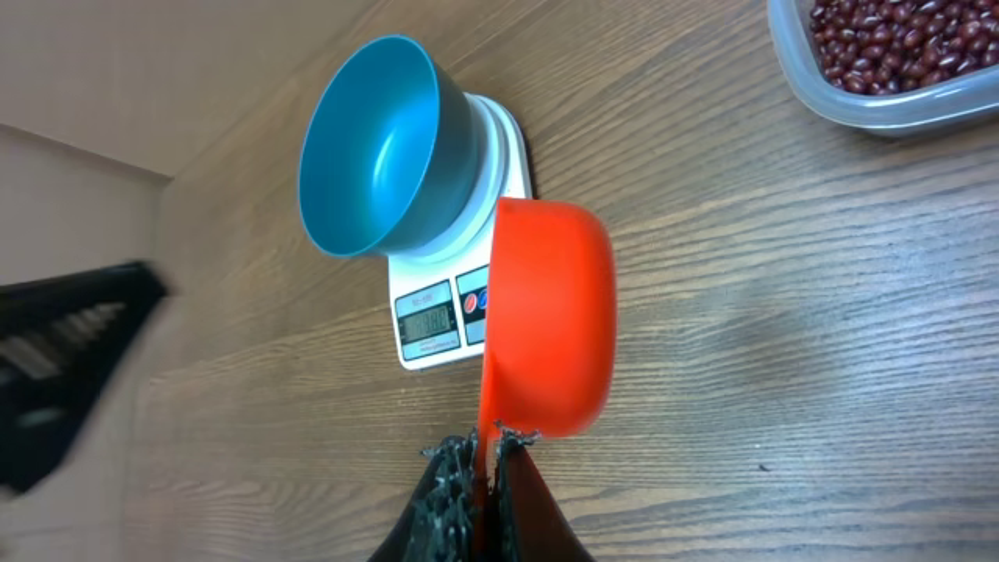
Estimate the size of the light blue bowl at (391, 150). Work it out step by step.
Physical size ~ 16.0 cm
Opposite edges: (387, 36), (387, 253)
Apparent size = 253 - 36 = 217 px
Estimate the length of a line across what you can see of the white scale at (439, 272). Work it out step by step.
Physical size ~ 22.2 cm
Opposite edges: (416, 368), (496, 104)
Apparent size = sqrt((496 - 416)**2 + (368 - 104)**2) = 276 px
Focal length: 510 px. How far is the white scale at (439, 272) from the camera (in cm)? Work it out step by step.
Distance = focal length * physical size / apparent size = 510 * 22.2 / 276 = 41.0 cm
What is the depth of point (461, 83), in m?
0.467
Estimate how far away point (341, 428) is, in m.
0.494
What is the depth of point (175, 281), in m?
0.846
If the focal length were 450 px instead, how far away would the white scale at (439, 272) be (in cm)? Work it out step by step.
Distance = focal length * physical size / apparent size = 450 * 22.2 / 276 = 36.2 cm
